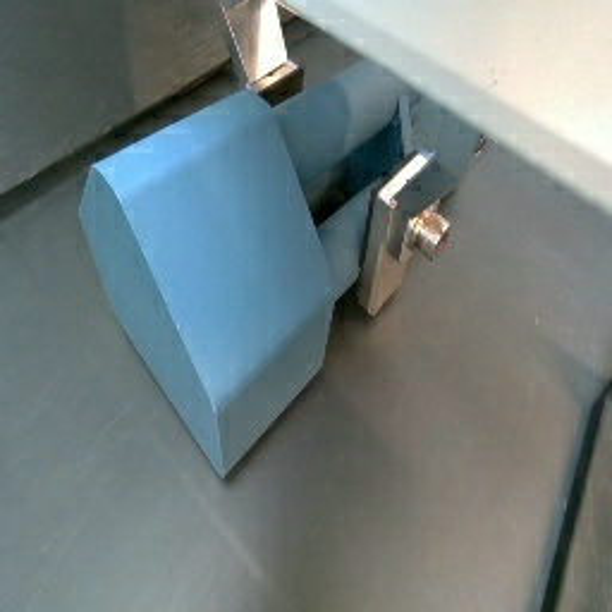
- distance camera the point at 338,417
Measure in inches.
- 4.7in
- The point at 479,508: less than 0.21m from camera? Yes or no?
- yes
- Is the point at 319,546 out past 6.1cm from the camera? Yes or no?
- yes
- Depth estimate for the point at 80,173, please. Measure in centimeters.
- 16.8cm
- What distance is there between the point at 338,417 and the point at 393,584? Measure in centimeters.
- 3.8cm
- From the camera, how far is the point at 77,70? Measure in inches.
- 6.4in
